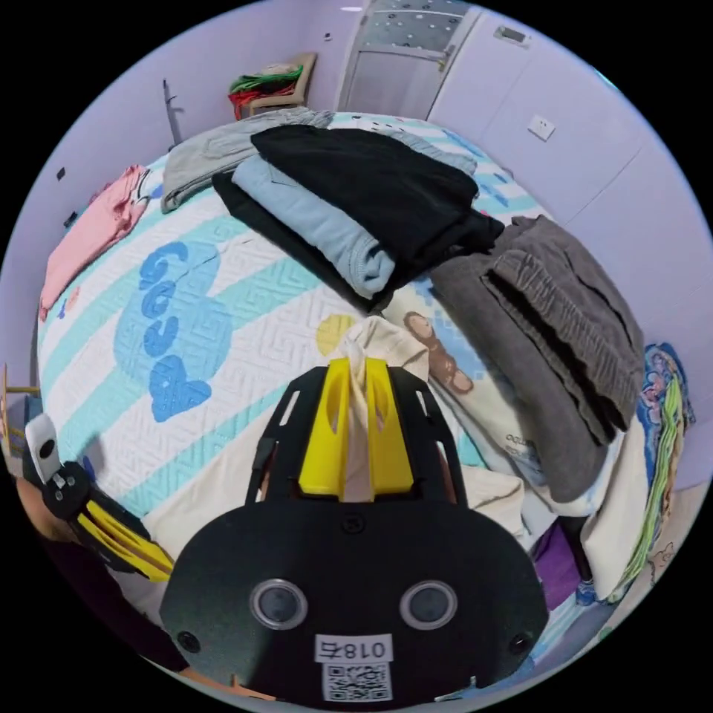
Point [242, 479] closer than point [283, 191]?
=> yes
How far from the camera would you say point [440, 301] is? I need it in m. Round it.
=> Roughly 0.15 m from the viewpoint.
Taking depth into account, what's the distance between point [440, 424] and point [332, 444]? I need it in m. Round it.
=> I'd say 0.04 m.
How do point [409, 200] and point [332, 444] compare, which is closer to the camera?
=> Point [332, 444] sits closer.
How far back is point [254, 381] relative to point [440, 424], as seen by the camera? I need it in m. Round it.
=> Just about 0.08 m.
